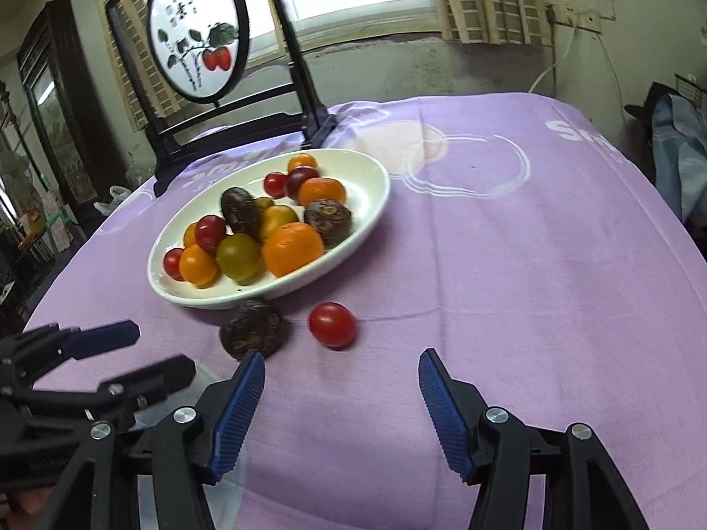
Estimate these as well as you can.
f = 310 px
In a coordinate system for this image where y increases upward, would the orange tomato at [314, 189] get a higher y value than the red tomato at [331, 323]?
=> Yes.
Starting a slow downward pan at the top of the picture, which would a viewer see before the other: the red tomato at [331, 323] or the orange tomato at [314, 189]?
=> The orange tomato.
